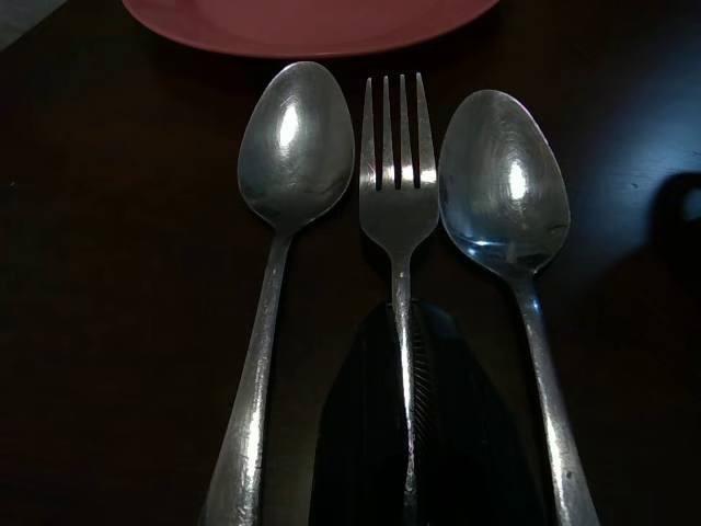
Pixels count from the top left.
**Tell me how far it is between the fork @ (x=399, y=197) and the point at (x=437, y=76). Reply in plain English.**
Looks like 74 mm.

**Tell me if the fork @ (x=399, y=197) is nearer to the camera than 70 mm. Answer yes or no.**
No.

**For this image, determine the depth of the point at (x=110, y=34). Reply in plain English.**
Its depth is about 211 mm.

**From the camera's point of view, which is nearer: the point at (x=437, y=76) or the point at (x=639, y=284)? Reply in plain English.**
The point at (x=639, y=284), it seems.

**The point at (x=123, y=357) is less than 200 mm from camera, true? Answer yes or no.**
Yes.

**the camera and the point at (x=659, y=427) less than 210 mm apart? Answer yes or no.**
Yes.

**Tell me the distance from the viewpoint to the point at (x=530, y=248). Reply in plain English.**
Close to 117 mm.

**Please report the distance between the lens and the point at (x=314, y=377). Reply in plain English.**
It's roughly 104 mm from the lens.

